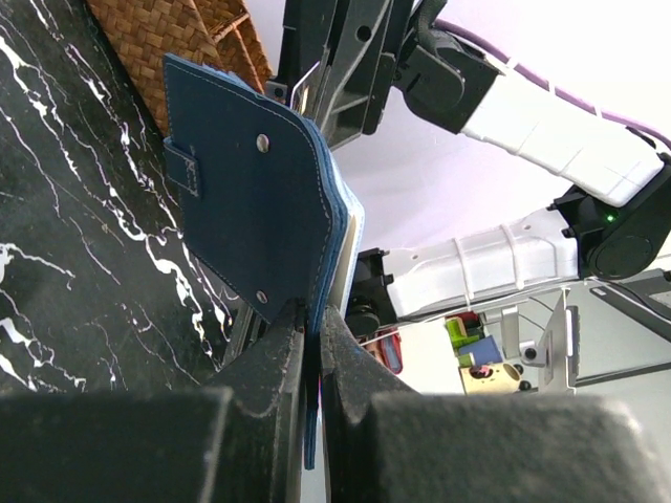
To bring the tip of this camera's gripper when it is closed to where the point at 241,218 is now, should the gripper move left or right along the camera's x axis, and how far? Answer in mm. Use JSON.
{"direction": "left", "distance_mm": 30}

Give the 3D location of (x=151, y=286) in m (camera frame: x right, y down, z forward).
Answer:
(-0.137, 0.026, 0.331)

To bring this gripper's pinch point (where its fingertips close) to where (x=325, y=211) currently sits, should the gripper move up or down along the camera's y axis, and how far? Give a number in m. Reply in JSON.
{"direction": "up", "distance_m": 0.031}

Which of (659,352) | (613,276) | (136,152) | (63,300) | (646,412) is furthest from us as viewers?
(659,352)

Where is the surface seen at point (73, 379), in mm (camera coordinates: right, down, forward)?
(-143, 70, 240)

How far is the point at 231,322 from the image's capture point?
44.1 cm

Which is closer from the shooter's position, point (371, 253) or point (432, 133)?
point (371, 253)

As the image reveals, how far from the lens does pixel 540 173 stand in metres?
0.761

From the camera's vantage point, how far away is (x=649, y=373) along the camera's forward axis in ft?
9.541

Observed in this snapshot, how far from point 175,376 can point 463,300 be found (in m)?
0.311

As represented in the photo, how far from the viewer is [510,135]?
376mm

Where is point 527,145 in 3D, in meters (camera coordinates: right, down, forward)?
(0.159, -0.088, 0.380)

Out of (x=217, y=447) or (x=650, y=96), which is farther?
(x=650, y=96)

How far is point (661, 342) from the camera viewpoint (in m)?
3.008

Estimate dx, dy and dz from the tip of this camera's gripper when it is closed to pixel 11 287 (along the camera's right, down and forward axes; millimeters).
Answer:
(-153, -1, 68)

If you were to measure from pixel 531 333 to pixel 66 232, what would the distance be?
913 millimetres

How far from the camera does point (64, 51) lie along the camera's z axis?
11.92 inches

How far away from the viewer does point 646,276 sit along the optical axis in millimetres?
842

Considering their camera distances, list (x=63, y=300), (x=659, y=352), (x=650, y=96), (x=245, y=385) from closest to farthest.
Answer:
(x=245, y=385) → (x=63, y=300) → (x=650, y=96) → (x=659, y=352)

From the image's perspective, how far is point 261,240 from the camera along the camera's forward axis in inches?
6.74

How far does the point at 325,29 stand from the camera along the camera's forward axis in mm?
243

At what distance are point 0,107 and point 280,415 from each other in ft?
0.886

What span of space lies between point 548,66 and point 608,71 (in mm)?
86

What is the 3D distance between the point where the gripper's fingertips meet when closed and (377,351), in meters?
0.760

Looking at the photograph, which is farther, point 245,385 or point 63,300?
point 63,300

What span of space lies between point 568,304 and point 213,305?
695mm

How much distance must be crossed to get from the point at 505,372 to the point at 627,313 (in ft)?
7.590
